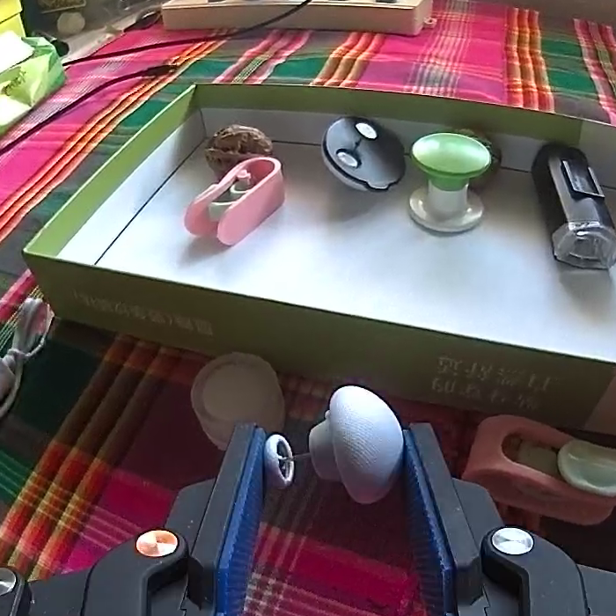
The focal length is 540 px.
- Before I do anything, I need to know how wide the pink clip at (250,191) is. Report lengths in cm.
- It's about 2.7 centimetres across.
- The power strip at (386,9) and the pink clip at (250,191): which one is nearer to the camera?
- Pretty sure it's the pink clip.
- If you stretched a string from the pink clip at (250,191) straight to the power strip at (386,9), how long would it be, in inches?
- Close to 10.7 inches.
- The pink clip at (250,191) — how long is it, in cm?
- Maybe 4.7 centimetres.
